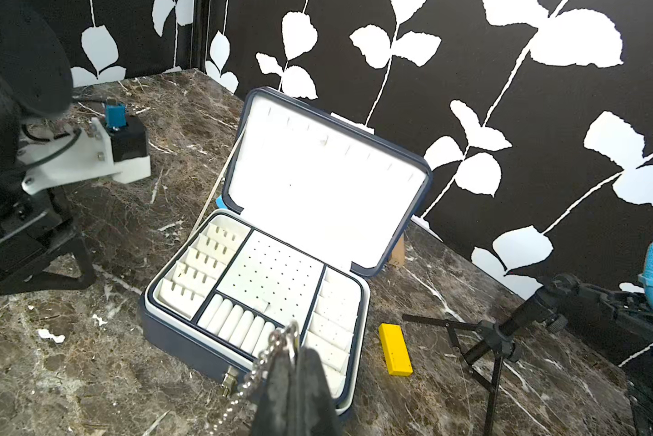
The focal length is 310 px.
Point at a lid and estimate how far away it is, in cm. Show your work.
Position in the image: (327, 186)
Endpoints: (238, 147), (406, 225)
Size in pixels = √((406 - 238)² + (225 - 147)²) = 185 px
Physical size ≈ 22.8 cm
Depth = focal length · physical size / size in pixels = 310 · 22.8 / 185 = 38.2 cm
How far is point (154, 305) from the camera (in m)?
0.30
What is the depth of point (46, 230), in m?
0.22
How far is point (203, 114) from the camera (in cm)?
71.9
